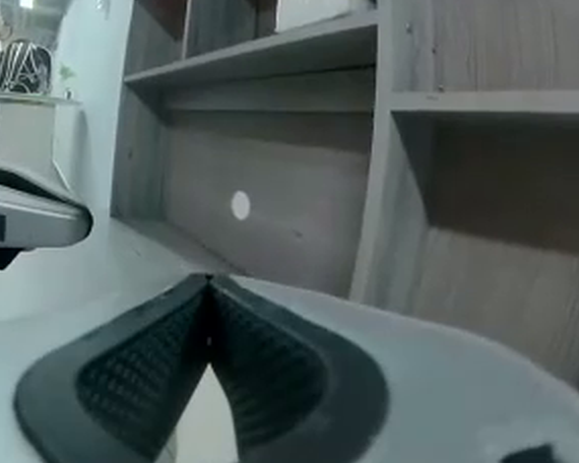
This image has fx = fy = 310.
Between point [159, 92] and point [289, 277], the object deeper in the scene is point [159, 92].
Point [232, 21] appears at a camera distance of 41 centimeters.
Point [110, 234] has a depth from the camera of 59 centimeters.
Point [488, 70] and point [460, 232] are 16 centimeters apart.
Point [488, 70] lies at roughly 26 centimeters from the camera.
As the crow flies, point [177, 145] to point [232, 21] is 34 centimeters.
Measured from the camera, the closer of point [460, 232] and point [177, 145] is point [460, 232].
The estimated distance from point [110, 234] to point [159, 92] is 37 centimeters.
